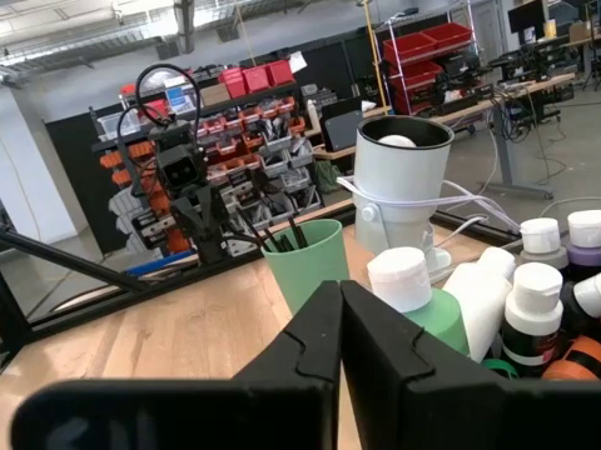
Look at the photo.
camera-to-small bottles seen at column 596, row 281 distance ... 0.29 m.
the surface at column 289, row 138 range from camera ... 2.24 m.
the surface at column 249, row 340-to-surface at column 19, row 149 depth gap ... 3.89 m.
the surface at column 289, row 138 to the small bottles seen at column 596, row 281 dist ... 2.04 m.
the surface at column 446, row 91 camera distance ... 2.70 m.
